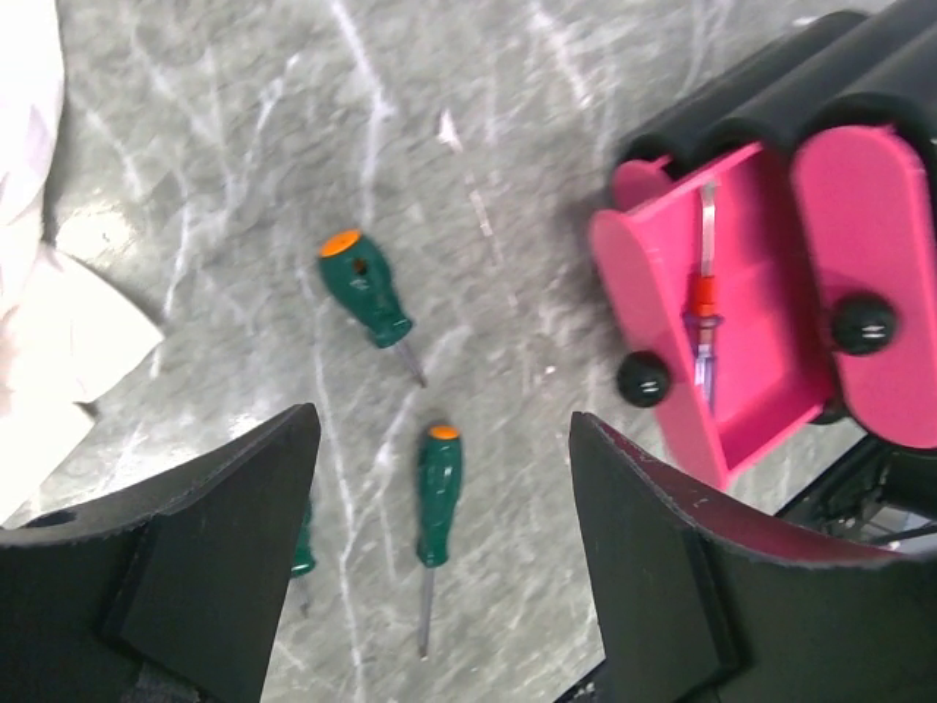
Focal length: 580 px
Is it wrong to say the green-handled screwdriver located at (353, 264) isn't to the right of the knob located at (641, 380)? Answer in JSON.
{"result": "no"}
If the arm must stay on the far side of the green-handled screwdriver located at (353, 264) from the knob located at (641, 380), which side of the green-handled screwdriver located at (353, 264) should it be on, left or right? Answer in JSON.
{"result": "left"}
